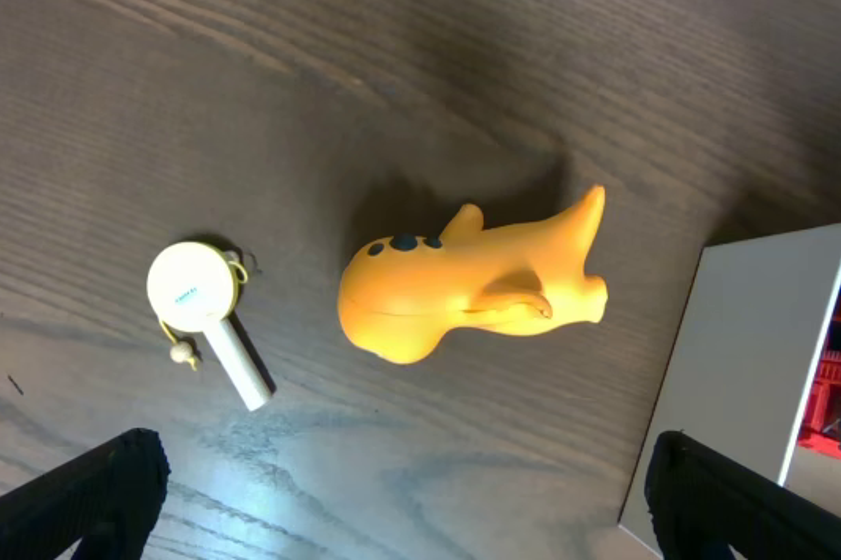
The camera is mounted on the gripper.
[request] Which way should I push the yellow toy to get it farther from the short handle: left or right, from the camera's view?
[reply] right
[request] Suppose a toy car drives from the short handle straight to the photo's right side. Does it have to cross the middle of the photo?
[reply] yes
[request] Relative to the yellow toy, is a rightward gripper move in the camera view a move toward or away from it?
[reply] toward
